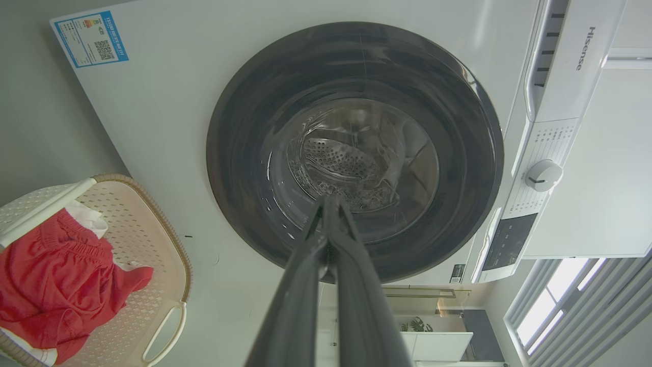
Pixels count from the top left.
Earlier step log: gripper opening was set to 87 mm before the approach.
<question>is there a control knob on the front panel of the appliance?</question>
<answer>Yes, there's a knob on the panel.</answer>
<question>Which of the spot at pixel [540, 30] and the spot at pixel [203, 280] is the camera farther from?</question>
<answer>spot at pixel [203, 280]</answer>
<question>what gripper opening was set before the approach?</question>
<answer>The gripper opening was set to 87 mm.</answer>
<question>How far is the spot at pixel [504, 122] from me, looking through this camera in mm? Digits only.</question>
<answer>361</answer>
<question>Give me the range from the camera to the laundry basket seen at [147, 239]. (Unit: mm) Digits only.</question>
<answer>444</answer>
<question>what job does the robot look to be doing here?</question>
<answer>It looks like it's doing laundry at a washing machine.</answer>
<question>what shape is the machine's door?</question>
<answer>Round, like a circle</answer>
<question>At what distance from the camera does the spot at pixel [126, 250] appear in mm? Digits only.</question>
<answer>453</answer>
